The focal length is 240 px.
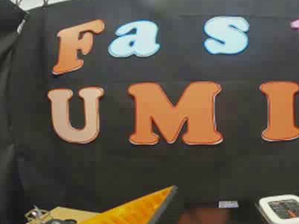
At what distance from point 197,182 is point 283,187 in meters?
0.337

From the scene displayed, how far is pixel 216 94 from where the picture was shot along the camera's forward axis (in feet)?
2.909

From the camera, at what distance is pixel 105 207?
3.176 feet

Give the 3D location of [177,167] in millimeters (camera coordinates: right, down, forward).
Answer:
(99, 240, 899)

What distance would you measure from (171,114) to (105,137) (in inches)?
11.72

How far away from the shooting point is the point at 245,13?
2.938 ft

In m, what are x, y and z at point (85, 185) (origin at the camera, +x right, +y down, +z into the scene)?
(-0.306, 0.356, 0.999)

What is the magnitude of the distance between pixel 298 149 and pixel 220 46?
1.867 ft

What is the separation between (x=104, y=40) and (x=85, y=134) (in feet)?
1.522

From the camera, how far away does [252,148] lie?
0.834 m

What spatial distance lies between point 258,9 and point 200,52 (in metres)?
0.350

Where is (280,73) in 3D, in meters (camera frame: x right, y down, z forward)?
(0.502, -0.177, 0.834)

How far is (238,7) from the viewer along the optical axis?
2.973ft

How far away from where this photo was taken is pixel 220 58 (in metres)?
0.899

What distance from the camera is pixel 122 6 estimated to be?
1.044 metres

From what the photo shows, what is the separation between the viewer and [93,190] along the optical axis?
98.7 cm

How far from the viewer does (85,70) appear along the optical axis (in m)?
1.046

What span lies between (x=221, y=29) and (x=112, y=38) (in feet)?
1.577
